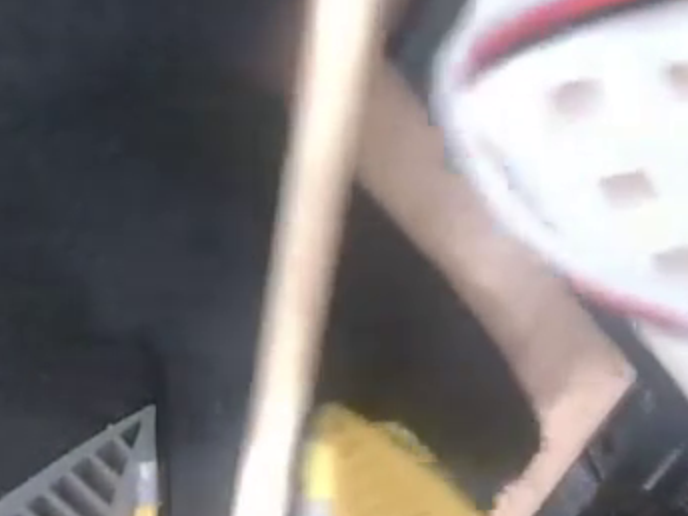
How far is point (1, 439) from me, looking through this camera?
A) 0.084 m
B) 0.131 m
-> B) 0.131 m
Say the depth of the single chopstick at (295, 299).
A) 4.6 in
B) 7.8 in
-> A) 4.6 in
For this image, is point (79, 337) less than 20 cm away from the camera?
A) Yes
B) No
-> A) Yes
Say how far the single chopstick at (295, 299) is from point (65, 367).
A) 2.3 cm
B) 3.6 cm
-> B) 3.6 cm
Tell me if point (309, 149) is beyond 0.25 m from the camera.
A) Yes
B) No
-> B) No
